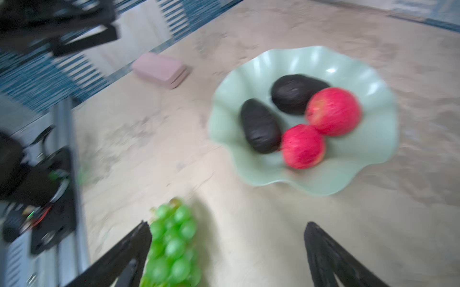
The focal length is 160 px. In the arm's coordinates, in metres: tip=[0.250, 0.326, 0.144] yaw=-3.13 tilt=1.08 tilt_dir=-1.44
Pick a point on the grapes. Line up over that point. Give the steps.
Grapes: at (174, 241)
Going straight down, the gripper lands at: (248, 246)
Error right in the image ~ -0.071 m
Error up in the image ~ 0.003 m
Image right, in the arm's axes = (cos(yaw), sin(yaw)) = (cos(-3.13), sin(-3.13)) = (-1.000, -0.012)
Image up, in the arm's axes = (-sin(yaw), cos(yaw)) = (0.012, -1.000)
Move = error right * image right + error up * image up = -0.071 * (-1.000, -0.012) + 0.003 * (0.012, -1.000) = (0.071, -0.002) m
Target = tip + move = (0.250, 0.326) + (0.071, -0.002) = (0.321, 0.324) m
Distance to move = sqrt(0.071**2 + (-0.002)**2) = 0.071 m
Lined up to begin with (within 0.02 m)? 0.071 >= 0.02, so no
